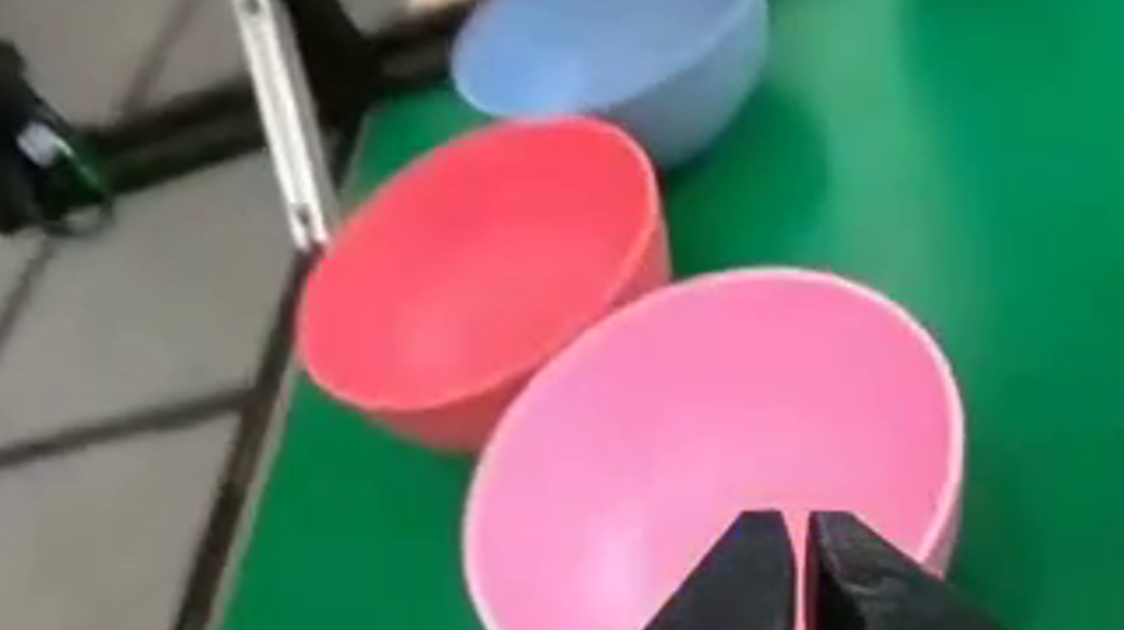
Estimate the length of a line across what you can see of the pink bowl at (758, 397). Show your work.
True size ~ 15.0 cm
Opposite edges: (465, 547), (951, 377)
Size in pixels = sqrt((951 - 465)**2 + (547 - 377)**2) = 515 px
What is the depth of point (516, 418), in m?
0.370
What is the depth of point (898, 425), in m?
0.355
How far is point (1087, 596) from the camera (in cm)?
34.0
